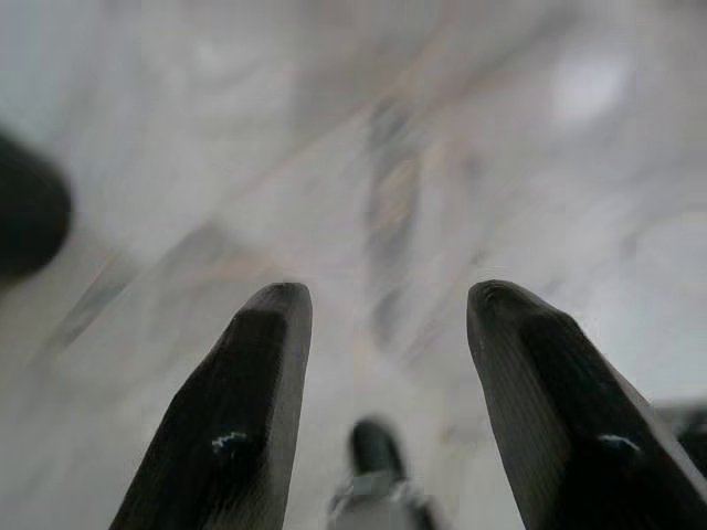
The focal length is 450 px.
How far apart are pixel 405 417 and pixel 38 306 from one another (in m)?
0.681

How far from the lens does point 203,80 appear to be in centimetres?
81.4

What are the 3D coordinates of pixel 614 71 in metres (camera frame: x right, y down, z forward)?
(0.477, -0.360, 0.825)

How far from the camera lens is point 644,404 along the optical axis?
0.062m

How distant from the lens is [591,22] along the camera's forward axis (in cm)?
83.3

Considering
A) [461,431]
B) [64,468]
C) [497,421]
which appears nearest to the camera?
[497,421]

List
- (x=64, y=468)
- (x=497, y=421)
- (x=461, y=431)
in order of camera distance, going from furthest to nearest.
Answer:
1. (x=64, y=468)
2. (x=461, y=431)
3. (x=497, y=421)

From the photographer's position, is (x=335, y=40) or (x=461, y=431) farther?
(x=335, y=40)

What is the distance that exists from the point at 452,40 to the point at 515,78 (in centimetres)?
13.7

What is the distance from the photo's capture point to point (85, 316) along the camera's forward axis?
0.793 m

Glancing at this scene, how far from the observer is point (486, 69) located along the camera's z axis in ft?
2.690

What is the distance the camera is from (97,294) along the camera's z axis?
79.3 cm

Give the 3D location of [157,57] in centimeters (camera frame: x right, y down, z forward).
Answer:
(-36.8, -38.2, 81.9)

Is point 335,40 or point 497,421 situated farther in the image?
point 335,40

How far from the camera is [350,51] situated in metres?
0.822

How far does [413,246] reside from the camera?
2.317 feet

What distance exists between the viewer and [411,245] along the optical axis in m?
0.707

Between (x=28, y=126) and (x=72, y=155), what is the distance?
104mm

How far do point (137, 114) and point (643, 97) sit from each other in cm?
93.0

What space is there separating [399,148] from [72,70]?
2.043 ft

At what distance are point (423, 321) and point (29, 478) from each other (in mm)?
741

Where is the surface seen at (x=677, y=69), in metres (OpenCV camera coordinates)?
(0.594, -0.365, 0.827)

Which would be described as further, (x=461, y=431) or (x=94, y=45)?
(x=94, y=45)
